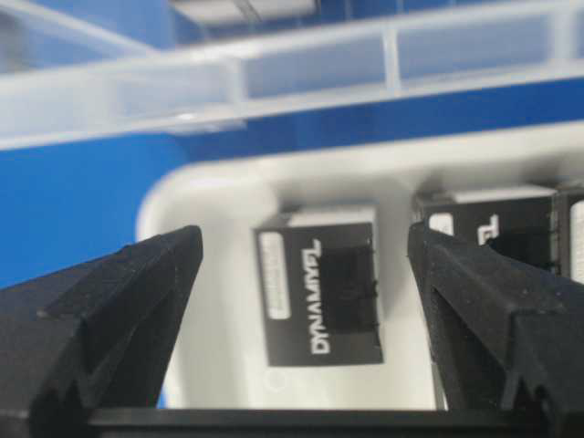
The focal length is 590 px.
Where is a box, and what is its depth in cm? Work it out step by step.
Location: (315, 251)
Edges: (261, 290), (375, 284)
Size in the image = sqrt((375 - 261)^2 + (290 - 284)^2) = 114 px
Real size: about 4.4 cm
Depth = focal length * real size / size in the image = 590 * 4.4 / 114 = 22.8 cm
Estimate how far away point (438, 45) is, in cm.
11.7
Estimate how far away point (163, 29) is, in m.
0.271
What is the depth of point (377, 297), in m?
0.231
